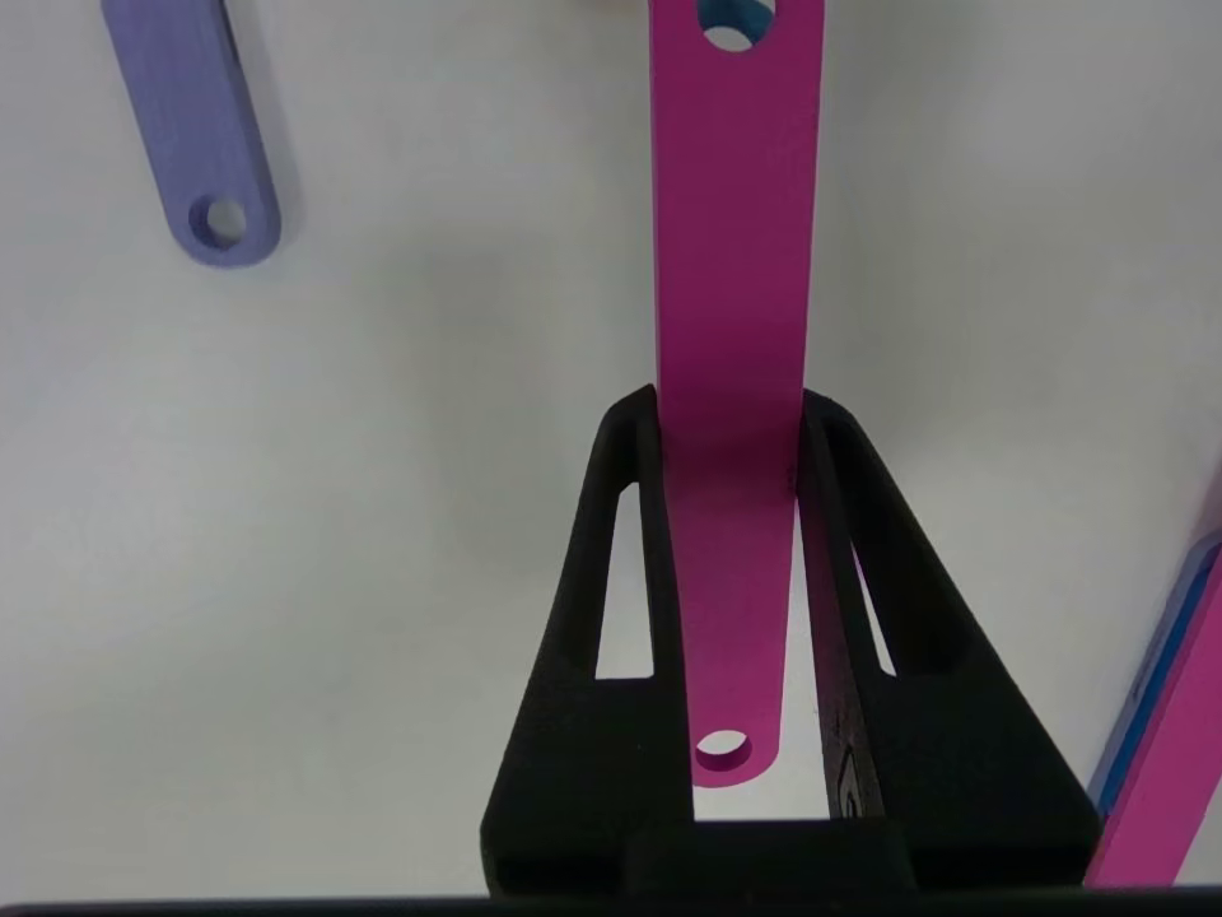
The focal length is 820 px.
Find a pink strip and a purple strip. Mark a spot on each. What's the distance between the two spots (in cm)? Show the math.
Pink strip: pixel (736, 254), depth: about 10.8 cm
Purple strip: pixel (197, 129), depth: about 14.6 cm
Offset across the image: about 9.9 cm
Depth offset = 14.6 - 10.8 = 3.8 cm
Distance = sqrt(offset across the image^2 + depth offset^2) = sqrt(9.9^2 + 3.8^2) = 10.6 cm
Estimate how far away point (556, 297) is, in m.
0.163
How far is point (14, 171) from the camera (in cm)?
15.3
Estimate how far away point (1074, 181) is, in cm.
16.2
